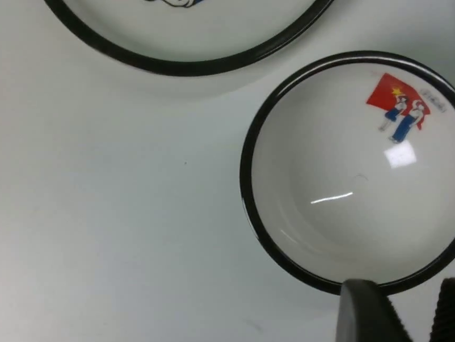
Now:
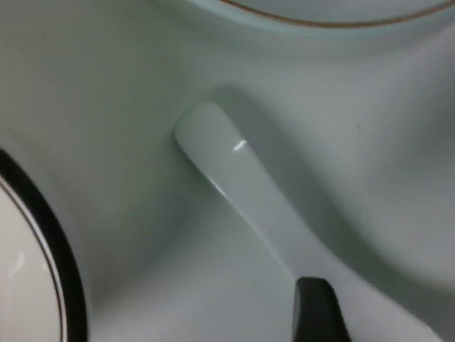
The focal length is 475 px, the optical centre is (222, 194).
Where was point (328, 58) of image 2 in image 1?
out of view
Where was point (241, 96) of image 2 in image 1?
out of view
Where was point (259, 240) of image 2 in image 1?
out of view
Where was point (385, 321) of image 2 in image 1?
out of view
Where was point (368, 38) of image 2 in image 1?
out of view
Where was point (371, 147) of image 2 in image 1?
out of view
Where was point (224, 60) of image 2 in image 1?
out of view
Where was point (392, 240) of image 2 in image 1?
out of view
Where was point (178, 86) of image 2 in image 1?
out of view
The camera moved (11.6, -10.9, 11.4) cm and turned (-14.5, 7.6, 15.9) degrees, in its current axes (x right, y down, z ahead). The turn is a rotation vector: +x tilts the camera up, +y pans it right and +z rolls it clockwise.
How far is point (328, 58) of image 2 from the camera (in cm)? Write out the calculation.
Match in image 1: out of view, so can't triangulate
Depth by eye ≈ 15.4 cm
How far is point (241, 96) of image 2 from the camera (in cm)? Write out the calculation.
Match in image 1: out of view, so can't triangulate
Depth by eye ≈ 15.3 cm
